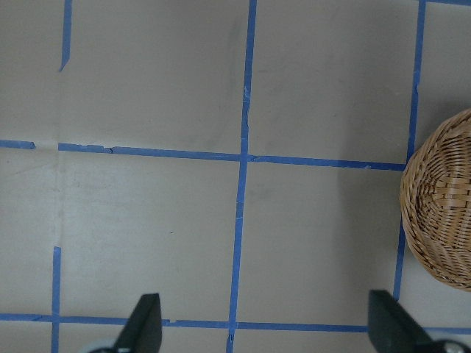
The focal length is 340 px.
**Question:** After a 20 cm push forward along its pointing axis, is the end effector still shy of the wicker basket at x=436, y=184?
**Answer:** yes

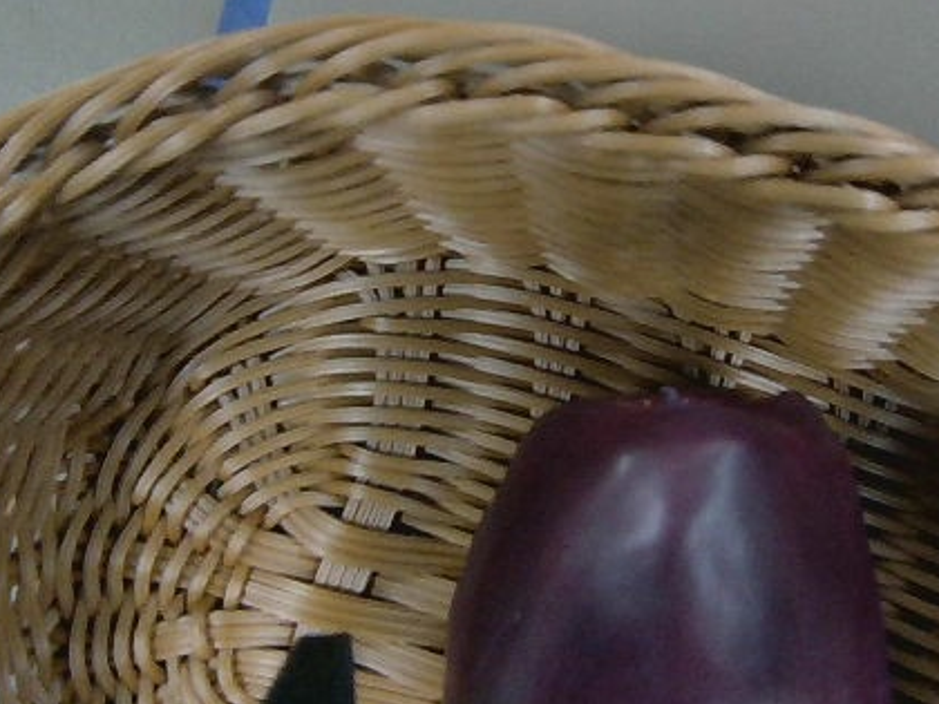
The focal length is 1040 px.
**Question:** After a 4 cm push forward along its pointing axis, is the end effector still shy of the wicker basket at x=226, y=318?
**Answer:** yes

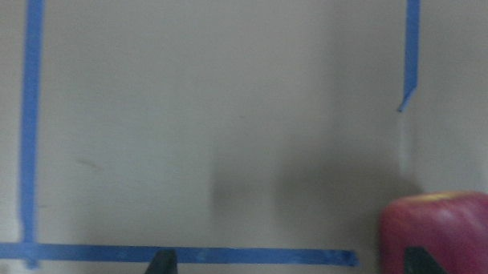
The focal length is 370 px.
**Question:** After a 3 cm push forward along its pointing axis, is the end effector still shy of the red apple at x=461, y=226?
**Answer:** yes

